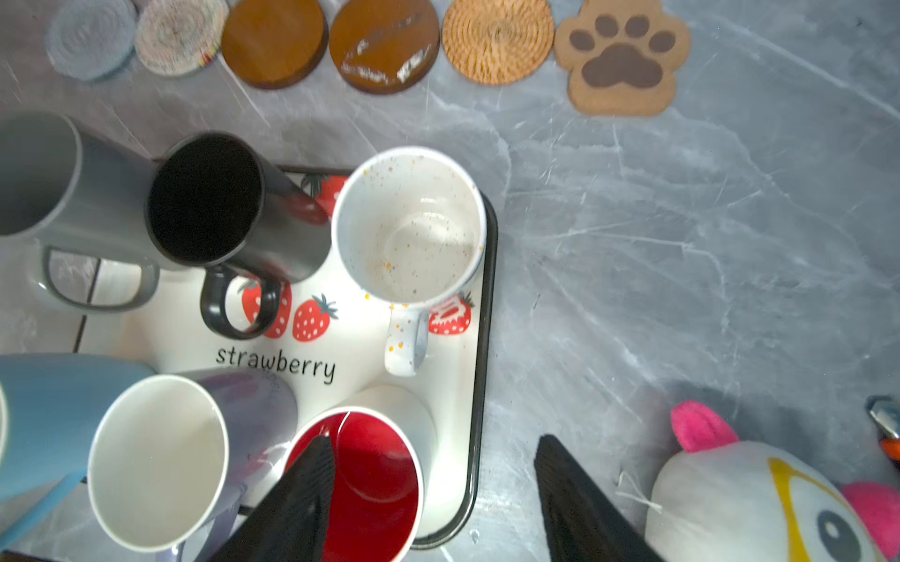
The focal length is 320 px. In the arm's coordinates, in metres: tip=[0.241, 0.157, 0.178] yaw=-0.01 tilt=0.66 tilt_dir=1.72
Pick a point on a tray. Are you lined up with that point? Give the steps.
Tray: pixel (458, 369)
Where the gripper would land if lowered vertically: (459, 377)
Gap right in the image ≈ -0.001 m
Gap up in the image ≈ 0.006 m
Image right, in the arm's axes = (cos(yaw), sin(yaw)) = (cos(-0.01), sin(-0.01)) = (1.000, -0.010)
Image up, in the arm's axes = (-sin(yaw), cos(yaw)) = (0.010, 1.000)
Move = gap right × image right + gap up × image up = -0.001 × (1.000, -0.010) + 0.006 × (0.010, 1.000) = (-0.001, 0.006) m
Goal = tip + move = (0.241, 0.157) + (-0.001, 0.006) = (0.240, 0.163) m
Distance to move = √((-0.001)² + 0.006²) = 0.006 m
Lined up (within 0.02 m)? 0.006 < 0.02, so yes
